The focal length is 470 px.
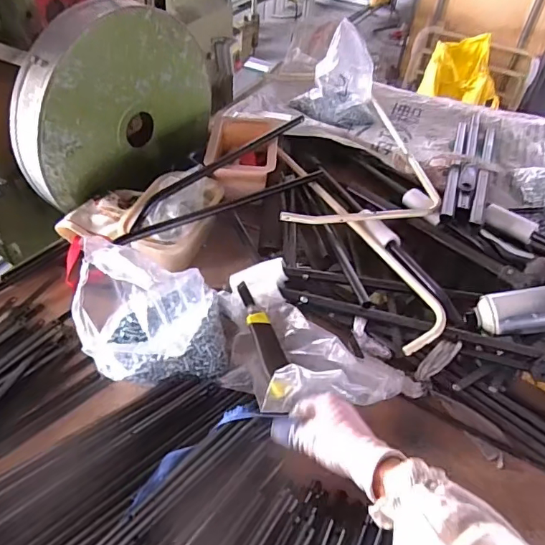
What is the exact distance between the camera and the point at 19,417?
1.985 feet

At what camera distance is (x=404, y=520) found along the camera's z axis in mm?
401

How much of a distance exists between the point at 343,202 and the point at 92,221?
463 millimetres

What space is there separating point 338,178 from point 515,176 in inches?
16.63

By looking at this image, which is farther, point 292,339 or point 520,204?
point 520,204

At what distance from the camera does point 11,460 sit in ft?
1.877

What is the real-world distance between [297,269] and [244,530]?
14.89 inches

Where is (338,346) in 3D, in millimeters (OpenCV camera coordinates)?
(91, 103, 647)

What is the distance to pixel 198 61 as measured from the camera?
0.963 m

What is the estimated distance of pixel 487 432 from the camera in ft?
2.062

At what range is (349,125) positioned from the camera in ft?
4.010

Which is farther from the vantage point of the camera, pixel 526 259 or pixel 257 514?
pixel 526 259

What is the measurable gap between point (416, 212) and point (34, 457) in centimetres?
69.4

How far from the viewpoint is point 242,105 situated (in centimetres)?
119.7

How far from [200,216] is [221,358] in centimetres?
26.1

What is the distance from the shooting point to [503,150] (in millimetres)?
1168

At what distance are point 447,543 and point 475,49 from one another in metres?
2.140

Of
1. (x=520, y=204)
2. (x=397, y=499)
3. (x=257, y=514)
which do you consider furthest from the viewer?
(x=520, y=204)

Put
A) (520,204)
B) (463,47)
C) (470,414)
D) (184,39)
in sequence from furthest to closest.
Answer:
(463,47) → (520,204) → (184,39) → (470,414)

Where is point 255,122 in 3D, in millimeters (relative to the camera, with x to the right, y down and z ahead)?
(-38, -340, 1060)

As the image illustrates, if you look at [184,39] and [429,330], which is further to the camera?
[184,39]

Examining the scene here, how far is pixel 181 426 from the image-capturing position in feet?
1.984

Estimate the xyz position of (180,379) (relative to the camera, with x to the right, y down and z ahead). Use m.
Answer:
(-0.127, 0.147, 0.642)
